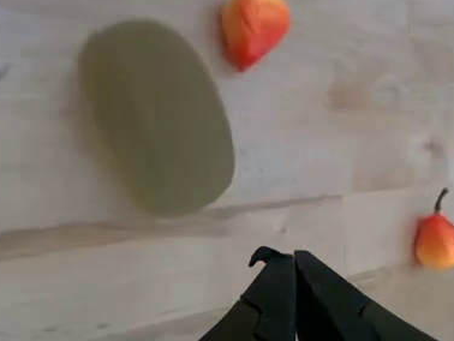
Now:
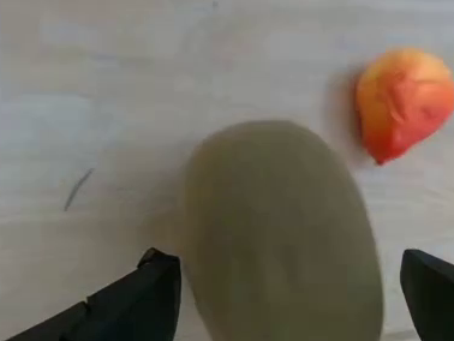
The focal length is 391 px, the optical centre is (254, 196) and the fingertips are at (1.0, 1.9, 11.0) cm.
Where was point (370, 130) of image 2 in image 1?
[232, 45]
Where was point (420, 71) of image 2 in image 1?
out of view
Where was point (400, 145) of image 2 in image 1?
[253, 54]
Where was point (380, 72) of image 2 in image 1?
out of view
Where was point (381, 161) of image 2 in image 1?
[241, 68]
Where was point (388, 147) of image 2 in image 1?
[245, 56]
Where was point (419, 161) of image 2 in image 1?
[273, 73]
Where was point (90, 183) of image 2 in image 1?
[11, 73]
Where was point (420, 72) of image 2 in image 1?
out of view
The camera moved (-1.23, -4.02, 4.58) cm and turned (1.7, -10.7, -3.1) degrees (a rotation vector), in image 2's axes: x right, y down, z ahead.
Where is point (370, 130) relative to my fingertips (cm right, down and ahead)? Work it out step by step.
In image 1: (232, 45)
Lens distortion: small
Without the rotation = (232, 45) rotated by (-1.7, 10.7, 3.1) degrees = (313, 58)
Parallax in y = 58 - 130 = -72 px
Pixels from centre = 58 - 196 = -138 px
Depth = (focal length * move down - pixels from centre * move ahead) / parallax = (391 * (-4.02) - (-138) * 4.58) / (-72) = (-1571.82 - (-632.04)) / (-72) = -939.78 / (-72) = 13.1 cm
Right of the camera = (x - centre x) * depth / focal length = (370 - 254) * 13.1 / 391 = 3.9 cm
Down from the camera = (y - centre y) * depth / focal length = (130 - 196) * 13.1 / 391 = -2.2 cm
From the fingertips = (right, down, depth) - fingertips = (3.9, -2.2, 13.1) - (1.0, 1.9, 11.0) = (2.9, -4.1, 2.1) cm
Would the fingertips close on that exact spot? no
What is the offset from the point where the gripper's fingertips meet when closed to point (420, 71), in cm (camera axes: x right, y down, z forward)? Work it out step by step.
In image 1: out of view, so can't triangulate
Depth by eye ≈ 11.6 cm
Right of the camera = (x - centre x) * depth / focal length = (420 - 254) * 11.6 / 391 = 4.9 cm
Down from the camera = (y - centre y) * depth / focal length = (71 - 196) * 11.6 / 391 = -3.7 cm
From the fingertips = (right, down, depth) - fingertips = (4.9, -3.7, 11.6) - (1.0, 1.9, 11.0) = (3.9, -5.6, 0.6) cm
Would the fingertips close on that exact spot? no
